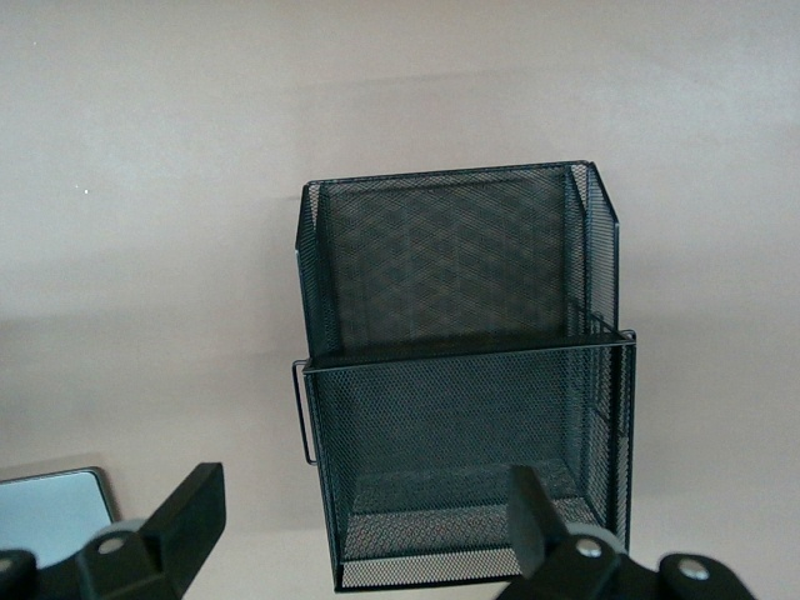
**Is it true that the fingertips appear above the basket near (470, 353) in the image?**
no

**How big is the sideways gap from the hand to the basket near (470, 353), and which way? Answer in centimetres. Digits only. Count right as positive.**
+6.1

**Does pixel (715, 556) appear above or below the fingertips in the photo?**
below

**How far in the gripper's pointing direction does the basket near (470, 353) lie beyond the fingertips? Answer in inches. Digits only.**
7.4

